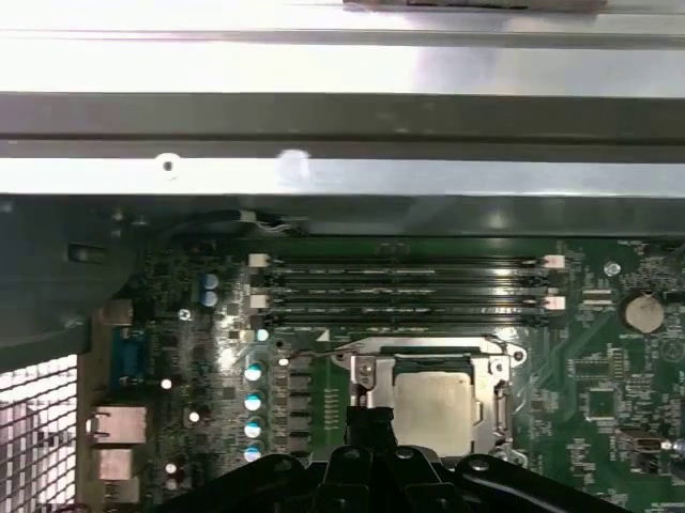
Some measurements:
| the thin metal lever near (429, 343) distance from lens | 8.7 inches |
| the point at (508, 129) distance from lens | 3.0 inches |
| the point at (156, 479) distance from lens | 8.6 inches |
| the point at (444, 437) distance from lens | 8.4 inches |
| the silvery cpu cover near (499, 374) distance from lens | 8.6 inches |
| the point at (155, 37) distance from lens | 10.0 inches |
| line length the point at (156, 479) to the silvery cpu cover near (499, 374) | 7.3 inches |
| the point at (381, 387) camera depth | 8.5 inches |
